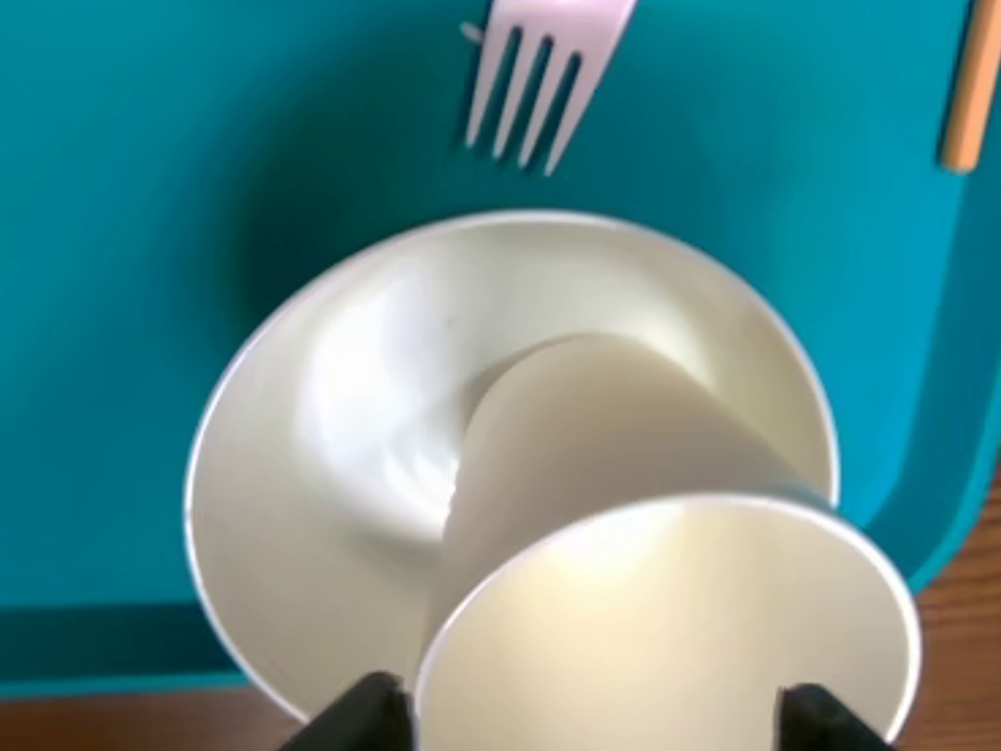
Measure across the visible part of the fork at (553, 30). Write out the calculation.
Physical size ≈ 2.4 cm
Endpoints: (491, 10), (614, 51)
Size in pixels = √((614 - 491)² + (51 - 10)²) = 130 px
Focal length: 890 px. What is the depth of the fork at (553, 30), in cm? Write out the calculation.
Distance = focal length × physical size / size in pixels = 890 × 2.4 / 130 = 16.4 cm
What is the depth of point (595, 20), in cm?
16.5
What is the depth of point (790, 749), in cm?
9.0
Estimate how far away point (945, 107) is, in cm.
18.7
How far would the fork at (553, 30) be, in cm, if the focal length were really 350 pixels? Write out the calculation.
Distance = focal length × physical size / size in pixels = 350 × 2.4 / 130 = 6.5 cm
